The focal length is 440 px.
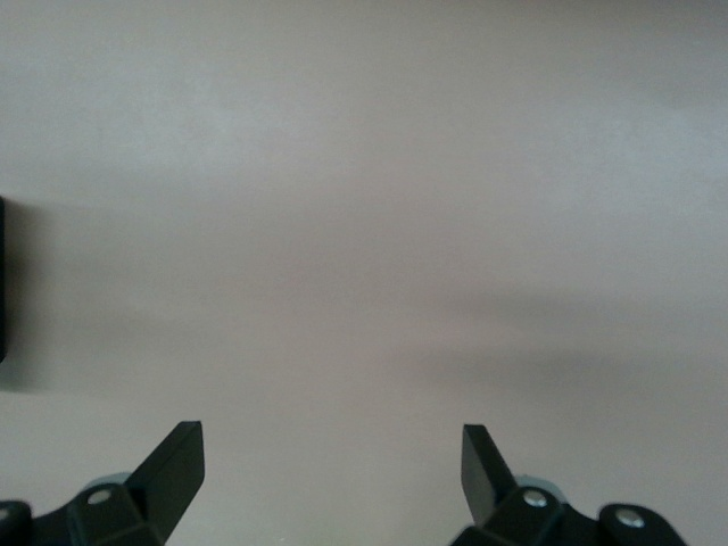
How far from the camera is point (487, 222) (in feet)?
1.737

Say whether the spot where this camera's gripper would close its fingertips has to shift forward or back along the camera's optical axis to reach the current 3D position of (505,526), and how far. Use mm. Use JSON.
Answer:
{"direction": "back", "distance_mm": 68}

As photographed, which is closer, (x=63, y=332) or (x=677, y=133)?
(x=677, y=133)

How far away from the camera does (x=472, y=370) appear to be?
0.563 meters

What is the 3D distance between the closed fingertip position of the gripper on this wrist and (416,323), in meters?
0.396

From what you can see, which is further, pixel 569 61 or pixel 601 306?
pixel 601 306

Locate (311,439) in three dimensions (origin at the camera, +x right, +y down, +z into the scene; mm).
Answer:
(-74, 220, 585)

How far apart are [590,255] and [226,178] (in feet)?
1.478

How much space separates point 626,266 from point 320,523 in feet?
1.729

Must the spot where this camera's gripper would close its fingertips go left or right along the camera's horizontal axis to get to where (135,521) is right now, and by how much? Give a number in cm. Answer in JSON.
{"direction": "left", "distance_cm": 4.3}

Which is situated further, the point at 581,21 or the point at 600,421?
the point at 600,421

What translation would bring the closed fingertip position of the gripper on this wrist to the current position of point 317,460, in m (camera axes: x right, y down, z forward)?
(-0.055, 0.190, 0.426)

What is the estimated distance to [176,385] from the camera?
0.575 m

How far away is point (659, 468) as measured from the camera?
581mm

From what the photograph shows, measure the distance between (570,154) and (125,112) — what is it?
52.6 centimetres

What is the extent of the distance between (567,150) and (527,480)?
1.410ft

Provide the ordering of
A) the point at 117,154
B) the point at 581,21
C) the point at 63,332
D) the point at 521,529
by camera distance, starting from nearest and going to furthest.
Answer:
the point at 521,529
the point at 581,21
the point at 117,154
the point at 63,332

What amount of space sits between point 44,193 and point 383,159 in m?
0.416

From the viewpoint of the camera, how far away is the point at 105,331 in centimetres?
56.4

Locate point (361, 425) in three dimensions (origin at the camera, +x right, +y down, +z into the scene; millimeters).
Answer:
(-8, 199, 580)

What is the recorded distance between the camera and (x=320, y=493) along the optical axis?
23.57 inches

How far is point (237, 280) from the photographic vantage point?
21.60 inches

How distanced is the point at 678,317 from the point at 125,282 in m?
0.696

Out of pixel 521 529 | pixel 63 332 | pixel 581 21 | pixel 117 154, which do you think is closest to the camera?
pixel 521 529

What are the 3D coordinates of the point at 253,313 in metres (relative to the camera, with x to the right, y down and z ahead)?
(-0.144, 0.049, 0.556)

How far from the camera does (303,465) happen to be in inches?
23.31

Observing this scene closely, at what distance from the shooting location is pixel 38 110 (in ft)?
1.694
